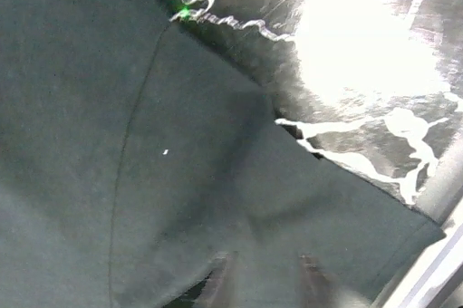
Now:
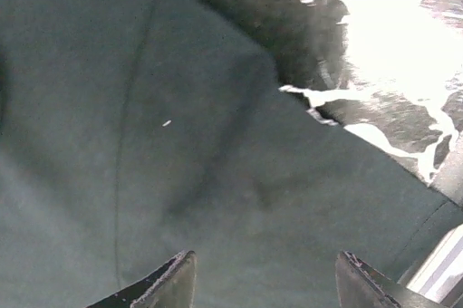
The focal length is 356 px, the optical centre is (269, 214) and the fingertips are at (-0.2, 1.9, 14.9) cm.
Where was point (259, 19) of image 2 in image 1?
[256, 59]
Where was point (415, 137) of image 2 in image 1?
[398, 164]
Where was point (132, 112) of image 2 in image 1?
[132, 144]
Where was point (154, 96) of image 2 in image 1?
[154, 129]
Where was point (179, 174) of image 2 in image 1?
[175, 201]
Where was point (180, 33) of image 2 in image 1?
[182, 72]
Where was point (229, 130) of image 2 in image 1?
[225, 160]
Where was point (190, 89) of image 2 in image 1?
[189, 122]
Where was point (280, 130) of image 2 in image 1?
[274, 160]
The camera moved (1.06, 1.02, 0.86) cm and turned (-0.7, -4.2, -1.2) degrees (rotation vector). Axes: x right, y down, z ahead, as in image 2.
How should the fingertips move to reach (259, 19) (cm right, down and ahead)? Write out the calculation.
Match in image 1: (256, 59)
Lens distortion: small
Without the rotation = (256, 59) rotated by (0.7, 4.2, 1.2) degrees = (285, 54)
Disparity in y = 54 - 19 = 35 px
Pixels from centre = 54 - 214 = -160 px
Depth = (focal length × move down - pixels from centre × move ahead) / disparity = (356 × 1.02 - (-160) × 0.86) / 35 = (363.12 - (-137.6)) / 35 = 500.72 / 35 = 14.3 cm
Right of the camera = (x - centre x) × depth / focal length = (259 - 269) × 14.3 / 356 = -0.4 cm
Down from the camera = (y - centre y) × depth / focal length = (19 - 214) × 14.3 / 356 = -7.8 cm
From the fingertips = (right, down, depth) - fingertips = (-0.4, -7.8, 14.3) - (-0.2, 1.9, 14.9) = (-0.2, -9.7, -0.6) cm
Would the fingertips close on that exact spot? no
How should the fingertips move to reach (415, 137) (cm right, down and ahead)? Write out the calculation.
Match in image 1: (398, 164)
Lens distortion: small
Without the rotation = (398, 164) rotated by (0.7, 4.2, 1.2) degrees = (430, 161)
Disparity in y = 161 - 137 = 24 px
Pixels from centre = 161 - 214 = -53 px
Depth = (focal length × move down - pixels from centre × move ahead) / disparity = (356 × 1.02 - (-53) × 0.86) / 24 = (363.12 - (-45.58)) / 24 = 408.7 / 24 = 17.0 cm
Right of the camera = (x - centre x) × depth / focal length = (415 - 269) × 17.0 / 356 = 7.0 cm
Down from the camera = (y - centre y) × depth / focal length = (137 - 214) × 17.0 / 356 = -3.7 cm
From the fingertips = (right, down, depth) - fingertips = (7.0, -3.7, 17.0) - (-0.2, 1.9, 14.9) = (7.2, -5.6, 2.1) cm
Would the fingertips close on that exact spot? no
